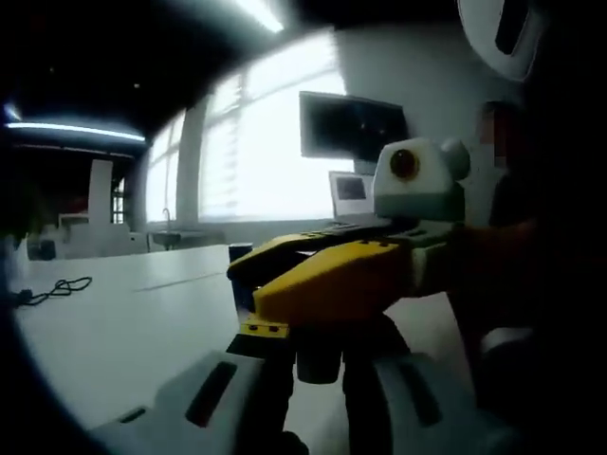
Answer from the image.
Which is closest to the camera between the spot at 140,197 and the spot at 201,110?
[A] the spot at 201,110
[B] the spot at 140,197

[A]

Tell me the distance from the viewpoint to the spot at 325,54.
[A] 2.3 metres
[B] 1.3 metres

[B]

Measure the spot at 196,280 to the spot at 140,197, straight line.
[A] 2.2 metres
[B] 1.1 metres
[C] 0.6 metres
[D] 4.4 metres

[D]

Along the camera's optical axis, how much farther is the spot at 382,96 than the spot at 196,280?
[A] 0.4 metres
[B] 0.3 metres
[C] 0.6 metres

[C]

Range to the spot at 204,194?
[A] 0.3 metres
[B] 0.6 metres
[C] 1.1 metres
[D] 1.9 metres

[D]

